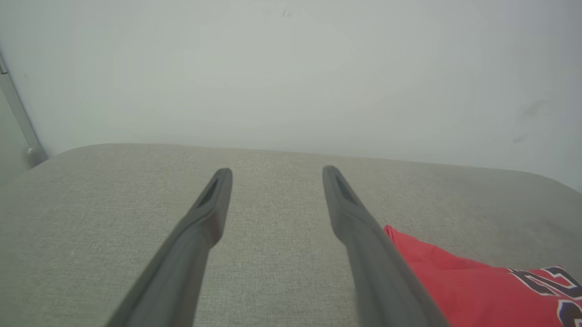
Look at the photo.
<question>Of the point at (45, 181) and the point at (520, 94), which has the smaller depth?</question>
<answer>point at (45, 181)</answer>
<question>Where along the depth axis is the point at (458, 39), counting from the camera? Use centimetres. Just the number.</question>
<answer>53</answer>
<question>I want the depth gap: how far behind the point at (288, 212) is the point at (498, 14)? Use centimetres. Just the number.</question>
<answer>21</answer>
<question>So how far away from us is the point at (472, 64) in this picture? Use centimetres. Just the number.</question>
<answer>56</answer>
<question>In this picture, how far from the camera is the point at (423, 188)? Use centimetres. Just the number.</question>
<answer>39</answer>
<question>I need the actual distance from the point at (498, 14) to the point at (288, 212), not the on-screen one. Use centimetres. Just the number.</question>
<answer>68</answer>
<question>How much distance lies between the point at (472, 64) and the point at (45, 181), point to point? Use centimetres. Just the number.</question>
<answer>90</answer>
